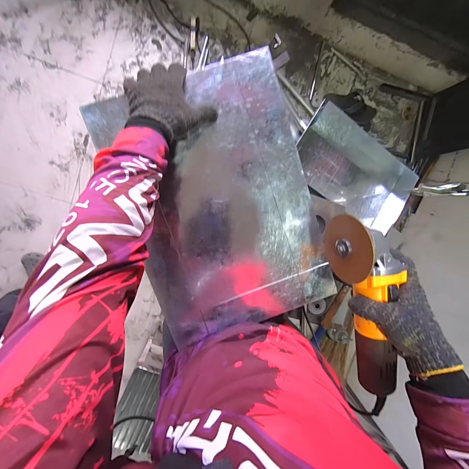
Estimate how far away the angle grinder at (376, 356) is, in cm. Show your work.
Edges: (342, 214), (378, 415)
Physical size ≈ 31.8 cm
Apparent size = √((378 − 342)² + (415 − 214)²) = 204 px
Focal length ≈ 230 px
Depth = focal length × physical size / apparent size = 230 × 31.8 / 204 = 35.9 cm
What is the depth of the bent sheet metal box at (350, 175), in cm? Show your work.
Edges: (304, 131), (403, 209)
Physical size ≈ 39.9 cm
Apparent size = √((403 − 304)² + (209 − 131)²) = 126 px
Depth = focal length × physical size / apparent size = 230 × 39.9 / 126 = 72.8 cm
